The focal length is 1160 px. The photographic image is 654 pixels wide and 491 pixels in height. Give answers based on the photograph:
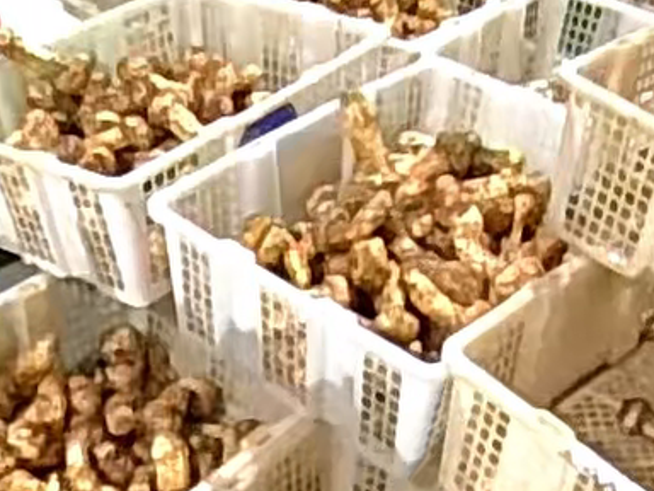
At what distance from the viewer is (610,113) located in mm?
977

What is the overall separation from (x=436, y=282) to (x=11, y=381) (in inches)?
18.05

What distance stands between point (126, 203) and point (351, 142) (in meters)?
0.266

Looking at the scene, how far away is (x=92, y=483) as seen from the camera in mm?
1105

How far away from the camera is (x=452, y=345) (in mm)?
925

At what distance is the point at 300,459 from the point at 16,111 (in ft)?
1.763

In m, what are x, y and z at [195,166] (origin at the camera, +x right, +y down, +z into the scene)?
(-0.130, -0.078, 1.172)

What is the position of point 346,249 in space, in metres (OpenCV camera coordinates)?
(0.020, 0.005, 1.119)

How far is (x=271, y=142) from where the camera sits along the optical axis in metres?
1.197

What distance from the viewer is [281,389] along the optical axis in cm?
110.1

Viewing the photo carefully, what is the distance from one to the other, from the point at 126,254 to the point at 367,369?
0.294m

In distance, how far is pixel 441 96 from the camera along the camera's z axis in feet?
4.488

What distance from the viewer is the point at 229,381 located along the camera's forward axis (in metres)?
1.326

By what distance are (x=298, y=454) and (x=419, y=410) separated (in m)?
0.168

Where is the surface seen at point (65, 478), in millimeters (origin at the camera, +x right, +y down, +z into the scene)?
(-249, 223, 1112)

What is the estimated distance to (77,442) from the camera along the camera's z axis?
1.133 m

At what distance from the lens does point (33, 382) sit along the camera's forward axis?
1218 millimetres

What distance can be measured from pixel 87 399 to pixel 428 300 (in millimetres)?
402
